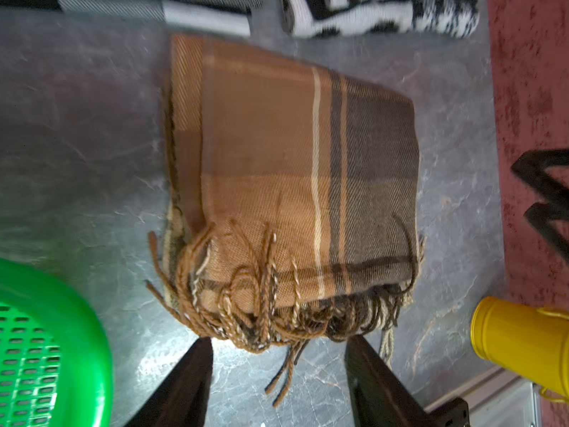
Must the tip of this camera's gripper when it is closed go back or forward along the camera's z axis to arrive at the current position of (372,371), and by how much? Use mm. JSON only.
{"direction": "back", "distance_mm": 22}

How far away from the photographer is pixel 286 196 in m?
0.221

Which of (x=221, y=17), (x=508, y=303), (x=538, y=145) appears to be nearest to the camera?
(x=221, y=17)

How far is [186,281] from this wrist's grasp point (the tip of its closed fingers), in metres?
0.113

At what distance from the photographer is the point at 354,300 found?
243mm

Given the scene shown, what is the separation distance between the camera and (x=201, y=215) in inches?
7.67

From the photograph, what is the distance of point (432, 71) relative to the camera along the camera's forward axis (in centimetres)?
35.2

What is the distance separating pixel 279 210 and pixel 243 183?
40mm

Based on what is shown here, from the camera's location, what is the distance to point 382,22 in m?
0.282

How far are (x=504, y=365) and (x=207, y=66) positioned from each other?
1.713 ft

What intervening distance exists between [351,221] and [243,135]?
133 millimetres

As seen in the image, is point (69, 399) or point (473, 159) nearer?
point (69, 399)

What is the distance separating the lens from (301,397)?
0.262 m

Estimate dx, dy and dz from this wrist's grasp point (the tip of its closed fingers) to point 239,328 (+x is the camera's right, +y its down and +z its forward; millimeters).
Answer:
(-36, 41, 107)

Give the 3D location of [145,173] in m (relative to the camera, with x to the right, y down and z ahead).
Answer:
(-0.121, -0.033, 0.204)

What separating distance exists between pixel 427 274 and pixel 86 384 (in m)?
0.383

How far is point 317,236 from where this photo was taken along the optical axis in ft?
0.758

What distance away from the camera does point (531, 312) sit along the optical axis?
0.338 m

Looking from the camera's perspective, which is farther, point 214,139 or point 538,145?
point 538,145

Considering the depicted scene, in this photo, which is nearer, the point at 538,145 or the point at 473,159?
the point at 473,159

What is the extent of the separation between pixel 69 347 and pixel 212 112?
0.183m

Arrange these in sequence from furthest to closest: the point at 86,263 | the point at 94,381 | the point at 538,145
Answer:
the point at 538,145 > the point at 86,263 > the point at 94,381

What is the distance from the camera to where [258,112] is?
0.214 metres

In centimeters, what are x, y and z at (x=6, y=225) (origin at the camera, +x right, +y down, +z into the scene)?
(-20.0, 0.8, 16.8)

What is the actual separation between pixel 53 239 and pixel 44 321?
64 millimetres

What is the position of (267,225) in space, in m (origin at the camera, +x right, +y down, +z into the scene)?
(-0.016, 0.009, 0.213)

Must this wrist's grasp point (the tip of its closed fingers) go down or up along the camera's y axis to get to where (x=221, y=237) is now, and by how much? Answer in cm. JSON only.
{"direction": "up", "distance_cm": 3.2}
